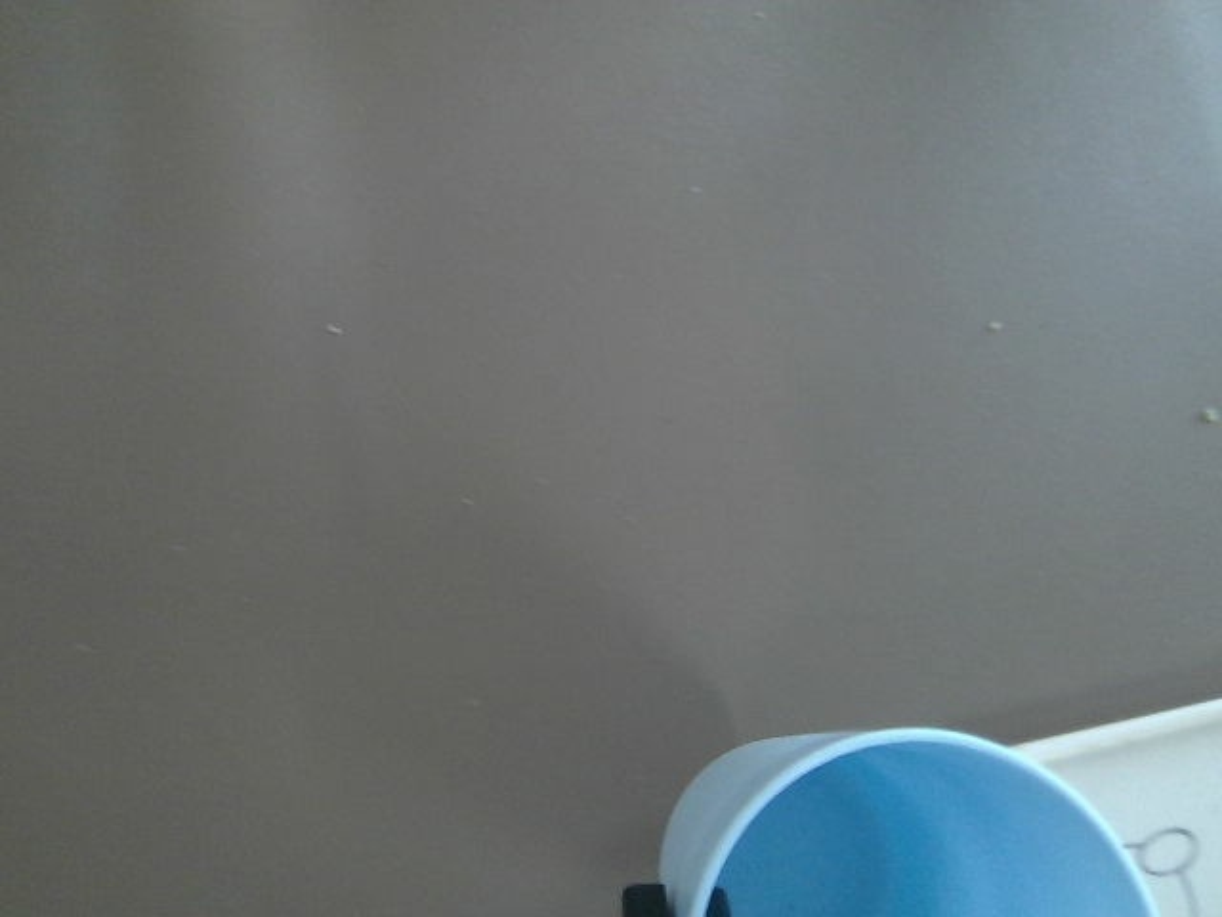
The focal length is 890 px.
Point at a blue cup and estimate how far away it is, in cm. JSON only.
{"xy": [913, 822], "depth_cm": 21.0}
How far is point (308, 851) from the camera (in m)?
0.217
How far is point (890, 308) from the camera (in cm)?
27.3
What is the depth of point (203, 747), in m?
0.217
